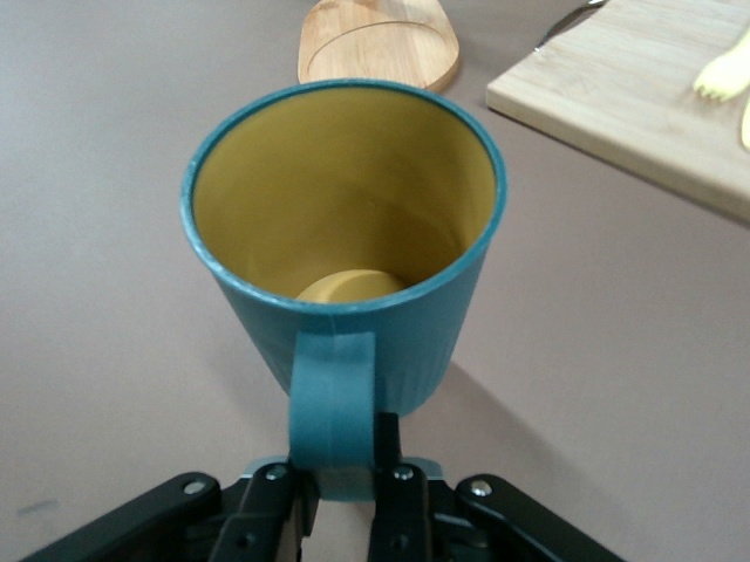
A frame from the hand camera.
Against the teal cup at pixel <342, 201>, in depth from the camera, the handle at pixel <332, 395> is closer.
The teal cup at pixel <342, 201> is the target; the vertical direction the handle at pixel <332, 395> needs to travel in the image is up.
